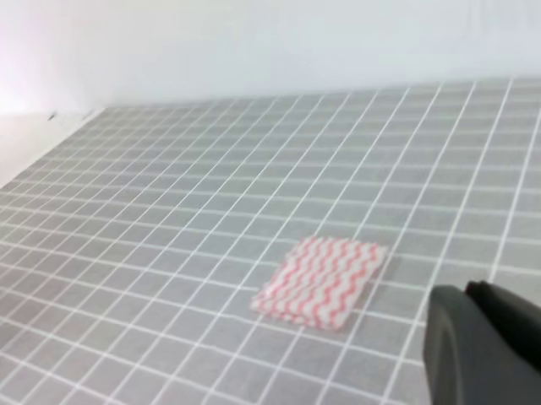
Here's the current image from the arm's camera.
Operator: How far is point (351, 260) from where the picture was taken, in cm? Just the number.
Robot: 49.4
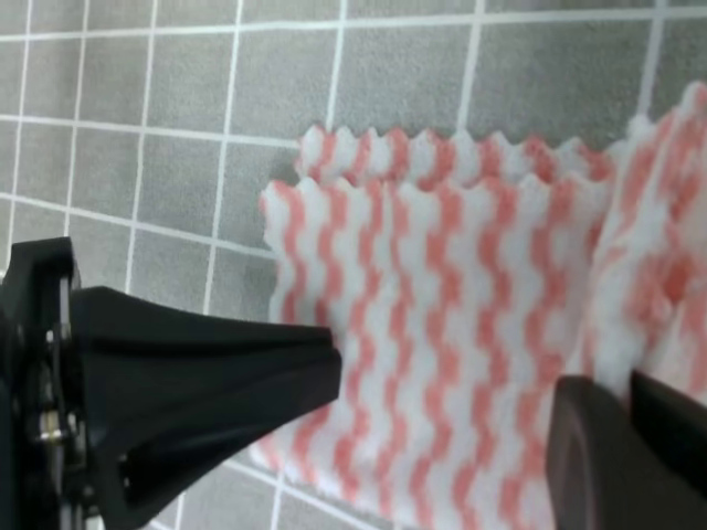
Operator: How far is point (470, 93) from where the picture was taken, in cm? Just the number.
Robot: 18.6
